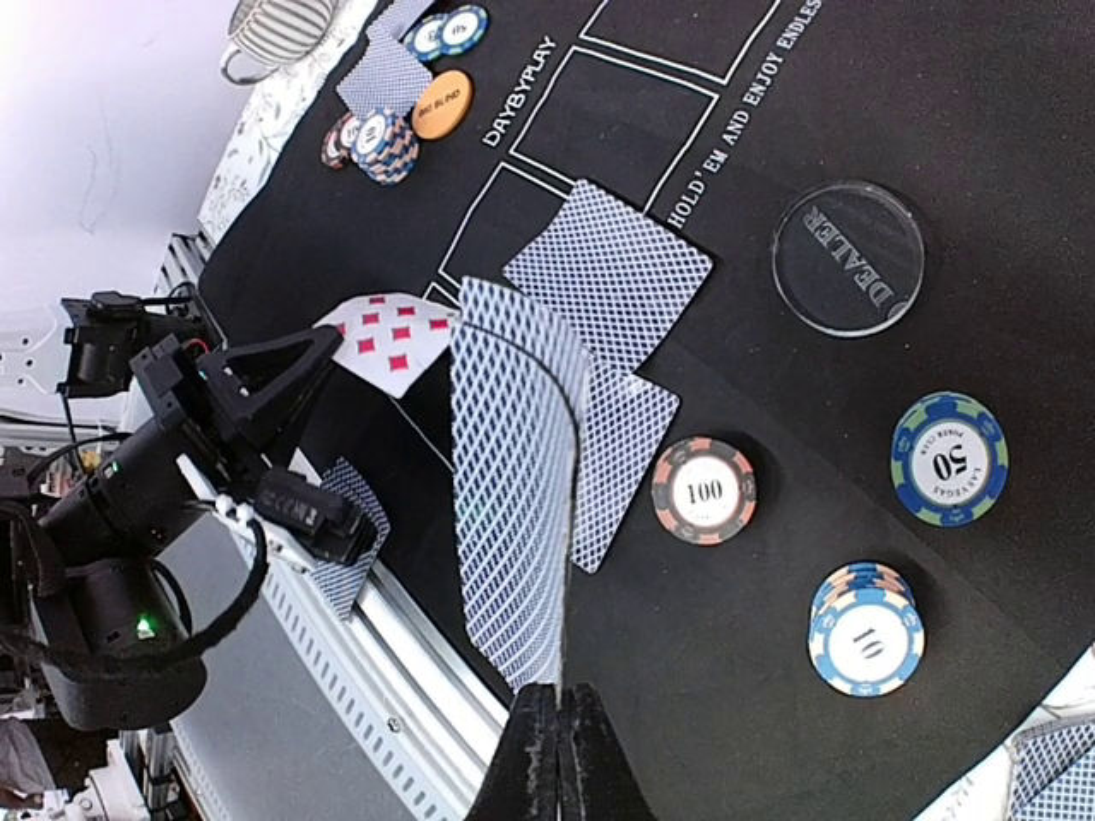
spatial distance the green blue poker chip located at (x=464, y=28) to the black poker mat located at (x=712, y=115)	19.4 cm
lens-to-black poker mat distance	23.1 cm
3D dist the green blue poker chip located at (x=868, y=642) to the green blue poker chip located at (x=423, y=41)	41.8 cm
